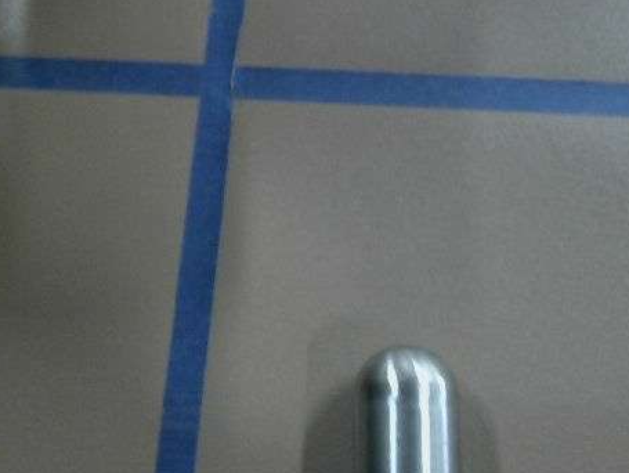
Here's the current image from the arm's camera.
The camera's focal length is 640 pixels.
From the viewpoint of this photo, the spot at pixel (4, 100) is 19 cm away.
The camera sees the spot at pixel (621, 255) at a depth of 16 cm.
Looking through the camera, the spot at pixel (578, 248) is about 16 cm away.
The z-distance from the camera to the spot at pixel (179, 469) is 16 cm.
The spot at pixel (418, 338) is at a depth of 16 cm.
